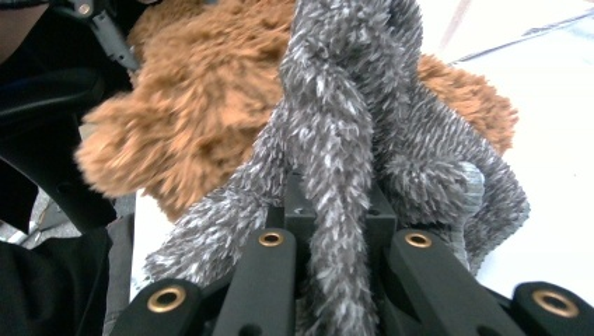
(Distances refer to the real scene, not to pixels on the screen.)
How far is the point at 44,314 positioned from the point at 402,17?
1.117 ft

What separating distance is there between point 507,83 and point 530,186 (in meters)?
0.119

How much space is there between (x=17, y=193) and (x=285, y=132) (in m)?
1.290

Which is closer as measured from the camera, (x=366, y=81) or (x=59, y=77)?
(x=366, y=81)

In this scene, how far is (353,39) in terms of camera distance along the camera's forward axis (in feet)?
0.256

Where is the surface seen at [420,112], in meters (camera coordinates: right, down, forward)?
(0.039, -0.017, 0.096)

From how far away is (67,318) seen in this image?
26.6cm

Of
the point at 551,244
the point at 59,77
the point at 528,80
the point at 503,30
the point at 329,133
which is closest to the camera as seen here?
the point at 329,133

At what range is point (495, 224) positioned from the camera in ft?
0.353

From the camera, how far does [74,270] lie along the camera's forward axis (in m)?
0.311

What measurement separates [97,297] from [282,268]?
31.6 cm

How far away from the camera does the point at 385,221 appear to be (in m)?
0.075

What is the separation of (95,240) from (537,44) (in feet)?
1.729

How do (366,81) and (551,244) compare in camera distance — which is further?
(551,244)

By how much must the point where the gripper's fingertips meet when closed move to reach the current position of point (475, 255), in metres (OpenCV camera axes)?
(0.059, 0.027, 0.003)

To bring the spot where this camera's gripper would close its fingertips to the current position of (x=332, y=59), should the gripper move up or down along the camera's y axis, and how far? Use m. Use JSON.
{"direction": "up", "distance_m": 0.035}

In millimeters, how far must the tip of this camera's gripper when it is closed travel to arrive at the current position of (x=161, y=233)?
168

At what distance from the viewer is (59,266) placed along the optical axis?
1.014 feet

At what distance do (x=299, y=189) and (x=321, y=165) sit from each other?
12mm

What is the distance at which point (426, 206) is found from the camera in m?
0.086

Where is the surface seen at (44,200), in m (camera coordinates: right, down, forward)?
(-1.082, 0.141, 1.293)

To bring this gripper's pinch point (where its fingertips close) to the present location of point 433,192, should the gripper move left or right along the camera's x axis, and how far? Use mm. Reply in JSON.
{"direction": "right", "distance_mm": 29}

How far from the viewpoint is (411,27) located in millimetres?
91

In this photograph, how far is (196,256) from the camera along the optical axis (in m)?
0.087

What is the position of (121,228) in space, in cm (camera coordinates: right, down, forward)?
(-21.6, 7.5, 37.2)

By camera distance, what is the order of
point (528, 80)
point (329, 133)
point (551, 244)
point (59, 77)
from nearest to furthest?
point (329, 133) < point (551, 244) < point (528, 80) < point (59, 77)

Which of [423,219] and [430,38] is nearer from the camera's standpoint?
[423,219]
